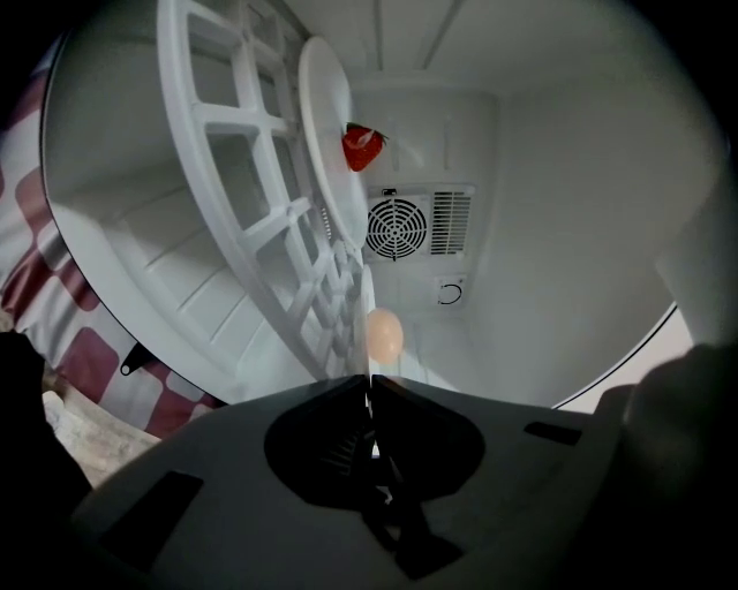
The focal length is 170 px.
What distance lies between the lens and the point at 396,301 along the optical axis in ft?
0.978

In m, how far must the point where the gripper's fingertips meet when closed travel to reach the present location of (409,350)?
0.173

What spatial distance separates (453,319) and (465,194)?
0.209m

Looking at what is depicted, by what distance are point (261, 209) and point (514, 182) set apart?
31.4cm

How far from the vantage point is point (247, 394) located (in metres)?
0.230

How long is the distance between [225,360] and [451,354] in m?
0.344

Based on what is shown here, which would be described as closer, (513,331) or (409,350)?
(513,331)

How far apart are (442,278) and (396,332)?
14.9 cm

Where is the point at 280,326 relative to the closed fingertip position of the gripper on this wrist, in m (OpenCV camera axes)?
(-0.039, -0.042, -0.053)

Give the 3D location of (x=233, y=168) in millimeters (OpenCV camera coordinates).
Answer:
(-183, -168, 168)

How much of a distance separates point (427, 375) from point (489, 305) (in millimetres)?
134

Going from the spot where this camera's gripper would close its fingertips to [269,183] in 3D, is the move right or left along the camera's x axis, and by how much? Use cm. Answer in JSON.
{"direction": "left", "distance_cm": 4.3}

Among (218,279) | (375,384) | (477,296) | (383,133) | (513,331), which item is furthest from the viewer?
(477,296)

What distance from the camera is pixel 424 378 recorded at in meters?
0.230

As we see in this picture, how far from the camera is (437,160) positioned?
156mm

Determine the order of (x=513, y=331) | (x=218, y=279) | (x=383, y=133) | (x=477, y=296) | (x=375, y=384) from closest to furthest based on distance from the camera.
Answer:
(x=375, y=384) < (x=383, y=133) < (x=513, y=331) < (x=218, y=279) < (x=477, y=296)

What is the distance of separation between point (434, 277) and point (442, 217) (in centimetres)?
9.4

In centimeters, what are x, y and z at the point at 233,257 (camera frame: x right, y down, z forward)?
(-3.5, -0.9, 3.8)

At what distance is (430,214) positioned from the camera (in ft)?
0.643

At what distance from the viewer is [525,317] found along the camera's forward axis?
0.146 m

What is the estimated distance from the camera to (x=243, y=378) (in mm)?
232

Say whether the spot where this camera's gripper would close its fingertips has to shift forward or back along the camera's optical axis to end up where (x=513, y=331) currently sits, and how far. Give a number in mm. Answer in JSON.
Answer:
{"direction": "forward", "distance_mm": 55}

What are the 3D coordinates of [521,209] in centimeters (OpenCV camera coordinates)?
(15.4, -8.5, 13.2)

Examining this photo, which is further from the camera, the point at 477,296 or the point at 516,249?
the point at 477,296

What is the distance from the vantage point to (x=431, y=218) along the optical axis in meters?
0.199

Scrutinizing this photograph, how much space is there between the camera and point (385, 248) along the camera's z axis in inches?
8.88

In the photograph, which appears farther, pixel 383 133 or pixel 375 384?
pixel 383 133
